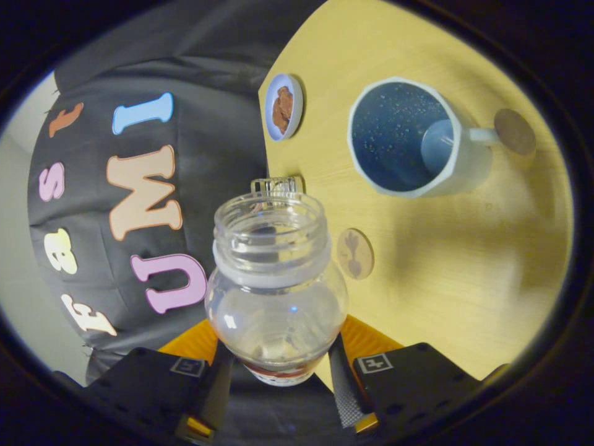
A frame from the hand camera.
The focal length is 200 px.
Operator: depth of the point at 132,243
(Unit: m)
Robot: 0.58 m
Operator: Would the point at 318,332 be farther from the viewpoint than the point at 150,303?
Robot: no
Operator: The point at 166,232: more than 0.4 m from the lens or not?
Robot: yes
Operator: What's the depth of the point at 428,231 in this frame (m)?
Robot: 0.19 m
Operator: The point at 169,152 — depth (m)?
Robot: 0.60 m
Operator: Depth to the point at 181,318, please. (Unit: m)
Robot: 0.68 m
